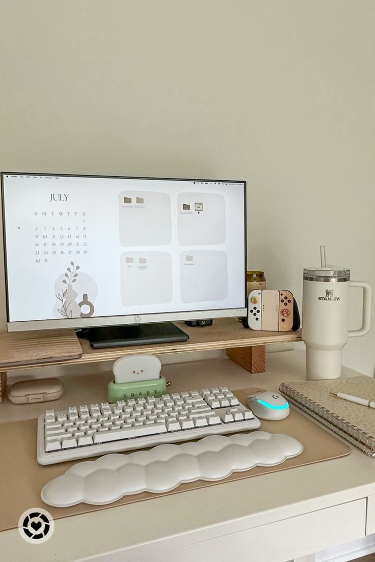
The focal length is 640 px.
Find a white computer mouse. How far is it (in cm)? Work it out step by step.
Location: (269, 405)
Opposite edges: (246, 399), (289, 410)
Apparent size = √((289 − 246)² + (410 − 399)²) = 44 px
Physical size ≈ 7.8 cm
Depth = focal length × physical size ÷ apparent size = 640 × 7.8 ÷ 44 = 113.5 cm
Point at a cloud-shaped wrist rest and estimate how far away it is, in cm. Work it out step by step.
Location: (166, 467)
Opposite edges: (41, 494), (299, 442)
Apparent size = √((299 − 41)² + (494 − 442)²) = 263 px
Physical size ≈ 39.1 cm
Depth = focal length × physical size ÷ apparent size = 640 × 39.1 ÷ 263 = 95.1 cm
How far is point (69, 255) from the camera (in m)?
1.231
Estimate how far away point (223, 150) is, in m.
1.518
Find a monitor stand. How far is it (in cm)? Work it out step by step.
Location: (133, 334)
Opposite edges: (79, 336), (187, 334)
Apparent size = √((187 − 79)² + (336 − 334)²) = 108 px
Physical size ≈ 22.0 cm
Depth = focal length × physical size ÷ apparent size = 640 × 22.0 ÷ 108 = 130.4 cm
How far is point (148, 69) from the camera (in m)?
1.426
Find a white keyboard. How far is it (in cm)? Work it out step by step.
Location: (140, 423)
Opposite edges: (38, 439), (248, 409)
Apparent size = √((248 − 38)² + (439 − 409)²) = 212 px
Physical size ≈ 34.9 cm
Depth = focal length × physical size ÷ apparent size = 640 × 34.9 ÷ 212 = 105.4 cm
